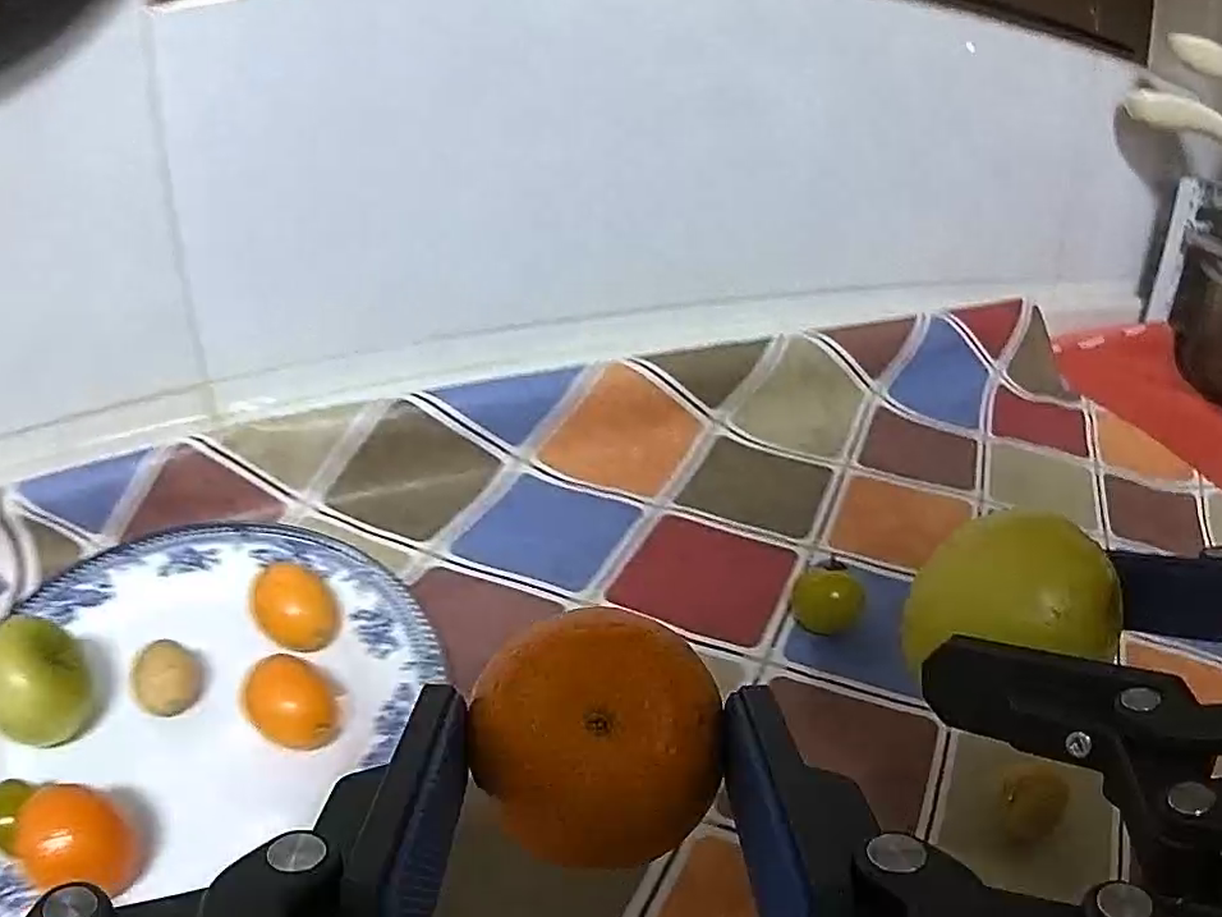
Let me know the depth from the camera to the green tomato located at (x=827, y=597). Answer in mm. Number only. 291
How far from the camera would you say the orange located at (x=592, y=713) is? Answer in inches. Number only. 4
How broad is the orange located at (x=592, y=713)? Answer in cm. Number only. 4
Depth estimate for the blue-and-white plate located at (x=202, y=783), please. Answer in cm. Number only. 23
